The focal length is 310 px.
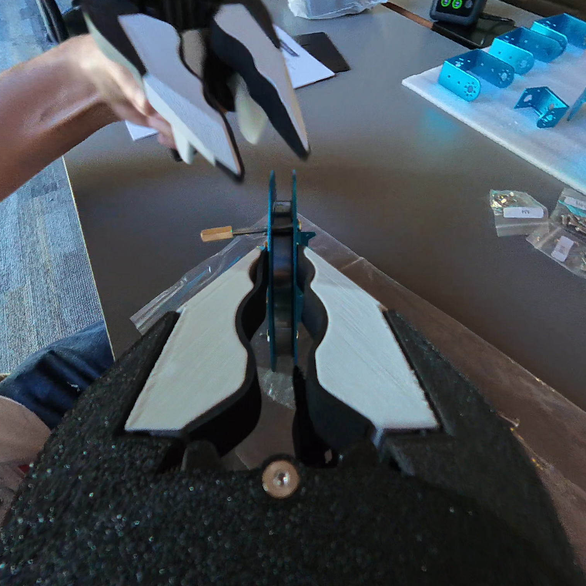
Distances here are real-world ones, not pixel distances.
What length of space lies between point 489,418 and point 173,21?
237mm

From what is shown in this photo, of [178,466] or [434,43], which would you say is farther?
[434,43]

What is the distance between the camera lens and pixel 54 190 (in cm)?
142.9

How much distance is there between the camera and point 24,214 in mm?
1356

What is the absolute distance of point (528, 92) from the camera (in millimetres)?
352

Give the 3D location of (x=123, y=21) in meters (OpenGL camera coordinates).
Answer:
(-0.085, 0.136, -0.147)

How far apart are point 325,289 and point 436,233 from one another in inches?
8.76

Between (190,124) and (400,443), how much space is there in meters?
0.153

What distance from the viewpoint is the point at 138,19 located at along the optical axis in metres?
0.150

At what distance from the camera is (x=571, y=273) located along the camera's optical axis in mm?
259

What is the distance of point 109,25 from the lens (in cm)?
14.4

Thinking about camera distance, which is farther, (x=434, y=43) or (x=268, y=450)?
(x=434, y=43)

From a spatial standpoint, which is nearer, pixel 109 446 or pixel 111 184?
pixel 109 446

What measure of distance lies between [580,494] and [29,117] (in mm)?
448

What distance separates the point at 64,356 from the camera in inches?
16.35

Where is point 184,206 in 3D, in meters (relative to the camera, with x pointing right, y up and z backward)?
(-0.110, 0.089, -0.307)

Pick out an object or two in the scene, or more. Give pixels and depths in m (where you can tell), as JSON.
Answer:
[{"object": "white foam sheet", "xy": [522, 127], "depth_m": 0.352}, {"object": "thin screw", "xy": [249, 230], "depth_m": 0.236}, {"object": "clear plastic bag", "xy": [484, 374]}, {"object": "grey table", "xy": [414, 191], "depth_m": 0.310}]

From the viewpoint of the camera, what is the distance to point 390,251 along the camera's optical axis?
275 mm
